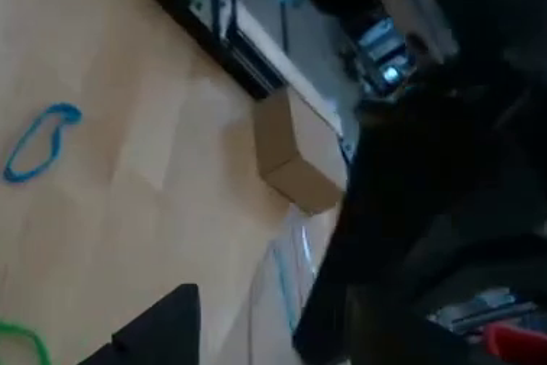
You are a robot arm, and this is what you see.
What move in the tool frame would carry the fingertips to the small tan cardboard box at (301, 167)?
Right by 68 mm / down by 62 mm / forward by 378 mm.
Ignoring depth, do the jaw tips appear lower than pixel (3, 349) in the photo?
No.
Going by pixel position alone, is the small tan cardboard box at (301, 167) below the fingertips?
No.
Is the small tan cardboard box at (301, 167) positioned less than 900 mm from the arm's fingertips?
Yes.
